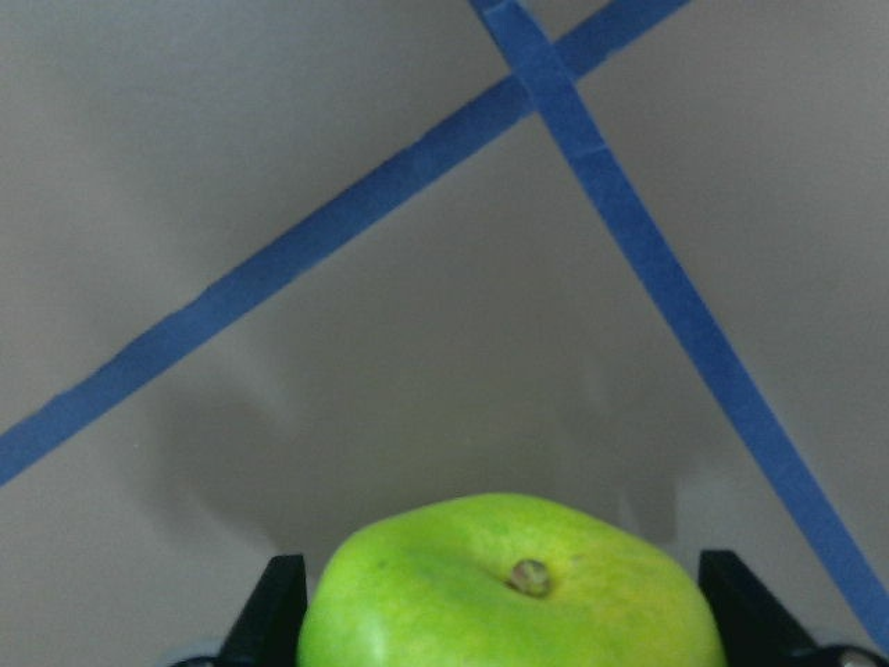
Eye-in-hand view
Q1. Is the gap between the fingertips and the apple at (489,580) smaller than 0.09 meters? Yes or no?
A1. Yes

